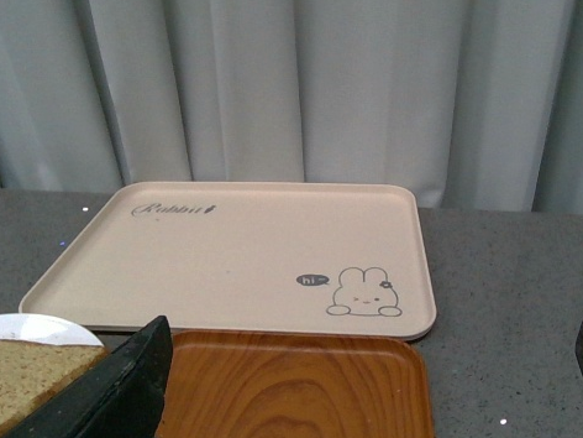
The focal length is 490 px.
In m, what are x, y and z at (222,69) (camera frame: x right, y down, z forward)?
(-0.075, -0.165, 0.551)

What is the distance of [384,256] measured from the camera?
51.6cm

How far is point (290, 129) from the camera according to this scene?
59.3 cm

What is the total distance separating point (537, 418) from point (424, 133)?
33.7cm

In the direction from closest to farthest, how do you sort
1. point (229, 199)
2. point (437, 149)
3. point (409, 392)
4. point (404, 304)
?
point (409, 392) < point (404, 304) < point (437, 149) < point (229, 199)

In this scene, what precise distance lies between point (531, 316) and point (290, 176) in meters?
0.329

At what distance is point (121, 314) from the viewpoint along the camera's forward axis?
0.467m

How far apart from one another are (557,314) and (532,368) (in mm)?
77

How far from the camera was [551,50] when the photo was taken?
1.618 ft

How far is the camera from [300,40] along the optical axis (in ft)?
1.785

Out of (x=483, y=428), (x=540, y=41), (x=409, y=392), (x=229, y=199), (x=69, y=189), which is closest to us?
(x=483, y=428)

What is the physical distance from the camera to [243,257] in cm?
52.9

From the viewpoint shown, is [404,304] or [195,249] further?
[195,249]

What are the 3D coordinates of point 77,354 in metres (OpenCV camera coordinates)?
(-0.149, 0.095, 0.353)

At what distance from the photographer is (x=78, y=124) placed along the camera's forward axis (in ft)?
2.067

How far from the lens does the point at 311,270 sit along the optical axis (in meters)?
0.506

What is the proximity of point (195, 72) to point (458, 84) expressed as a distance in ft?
1.006

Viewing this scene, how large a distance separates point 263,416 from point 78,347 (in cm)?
14.2

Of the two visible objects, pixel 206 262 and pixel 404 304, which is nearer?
pixel 404 304

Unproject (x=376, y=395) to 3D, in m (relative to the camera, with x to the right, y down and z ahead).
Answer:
(0.064, 0.133, 0.368)

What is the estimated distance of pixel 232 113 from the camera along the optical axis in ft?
1.908

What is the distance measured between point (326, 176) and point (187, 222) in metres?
0.183
